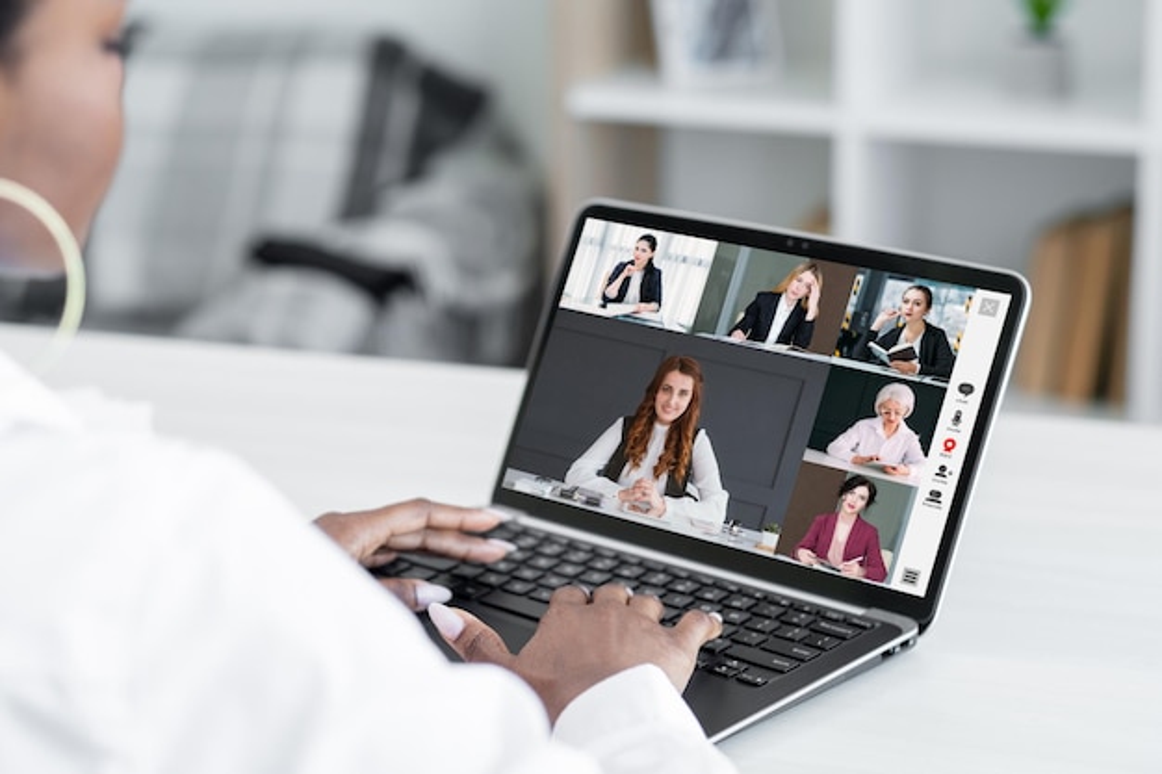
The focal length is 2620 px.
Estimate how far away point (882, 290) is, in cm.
130.4
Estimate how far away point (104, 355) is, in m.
1.656
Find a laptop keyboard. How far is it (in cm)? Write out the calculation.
Pixel: (682, 591)
Opposite edges: (381, 568), (871, 628)
Span in pixels = √((871 - 381)² + (628 - 568)²) = 494 px
True span ≈ 24.2 cm
Depth = focal length × true span / span in pixels = 2620 × 24.2 / 494 = 128.3 cm
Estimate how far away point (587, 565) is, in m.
1.325
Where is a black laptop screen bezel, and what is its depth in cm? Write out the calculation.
Pixel: (813, 253)
Opposite edges: (528, 383), (992, 416)
Span in pixels = √((992 - 528)² + (416 - 383)²) = 465 px
True span ≈ 23.1 cm
Depth = focal length × true span / span in pixels = 2620 × 23.1 / 465 = 130.2 cm
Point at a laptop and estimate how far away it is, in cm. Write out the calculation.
Pixel: (754, 440)
Opposite edges: (387, 568), (1016, 346)
Span in pixels = √((1016 - 387)² + (568 - 346)²) = 667 px
True span ≈ 33.3 cm
Depth = focal length × true span / span in pixels = 2620 × 33.3 / 667 = 130.8 cm
